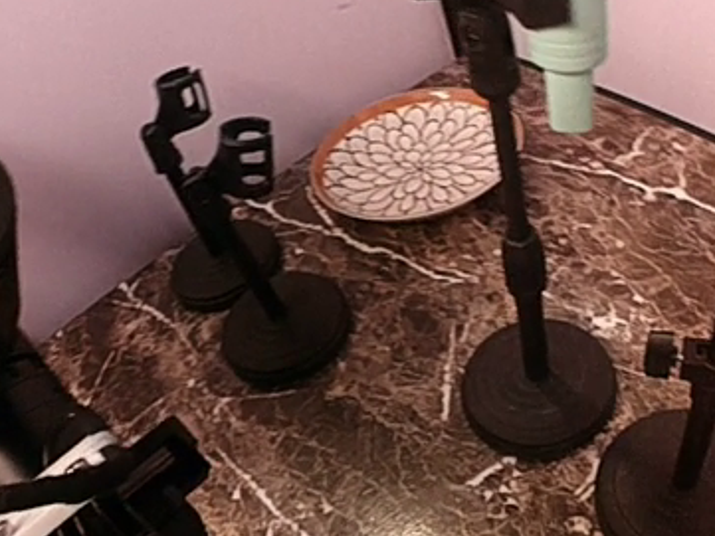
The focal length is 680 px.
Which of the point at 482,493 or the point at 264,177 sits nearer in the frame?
the point at 482,493

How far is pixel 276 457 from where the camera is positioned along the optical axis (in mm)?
478

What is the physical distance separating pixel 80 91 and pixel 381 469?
0.46 meters

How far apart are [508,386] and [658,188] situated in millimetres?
253

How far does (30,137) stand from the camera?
60.2cm

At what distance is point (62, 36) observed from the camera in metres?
0.58

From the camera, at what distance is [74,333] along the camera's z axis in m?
0.65

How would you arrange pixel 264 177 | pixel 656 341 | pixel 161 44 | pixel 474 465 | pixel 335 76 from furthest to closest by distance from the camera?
pixel 335 76 > pixel 161 44 > pixel 264 177 > pixel 474 465 > pixel 656 341

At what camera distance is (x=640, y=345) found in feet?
1.51

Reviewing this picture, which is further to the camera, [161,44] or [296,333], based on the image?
[161,44]

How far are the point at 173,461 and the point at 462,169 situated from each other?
1.557ft

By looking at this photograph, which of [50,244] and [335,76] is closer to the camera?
[50,244]

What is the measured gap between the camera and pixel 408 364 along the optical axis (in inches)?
19.94

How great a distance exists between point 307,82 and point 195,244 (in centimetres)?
24.4

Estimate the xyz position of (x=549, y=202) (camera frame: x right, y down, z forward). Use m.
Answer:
(0.171, -0.059, 0.587)

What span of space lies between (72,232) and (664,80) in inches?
24.91

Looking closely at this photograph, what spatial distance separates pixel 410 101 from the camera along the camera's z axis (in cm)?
70.9

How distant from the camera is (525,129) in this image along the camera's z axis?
674 mm

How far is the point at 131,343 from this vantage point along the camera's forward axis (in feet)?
2.00

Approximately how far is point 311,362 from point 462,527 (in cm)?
17.9

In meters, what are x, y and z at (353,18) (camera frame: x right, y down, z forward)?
(-0.002, -0.295, 0.768)

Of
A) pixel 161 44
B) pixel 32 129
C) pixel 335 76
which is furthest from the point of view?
pixel 335 76

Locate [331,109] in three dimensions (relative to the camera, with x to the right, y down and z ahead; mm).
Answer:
(-30, -191, 804)
